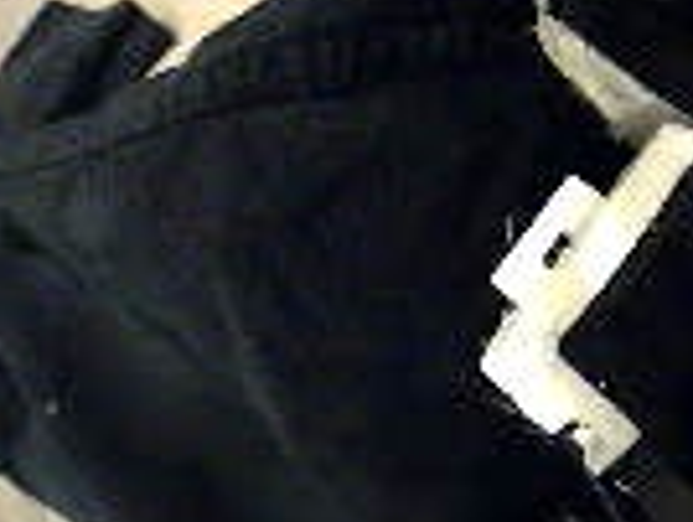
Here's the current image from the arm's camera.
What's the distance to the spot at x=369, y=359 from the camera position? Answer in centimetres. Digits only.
7.7
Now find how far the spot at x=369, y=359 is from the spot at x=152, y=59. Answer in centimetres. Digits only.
17.0
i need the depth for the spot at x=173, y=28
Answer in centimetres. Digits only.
16.4
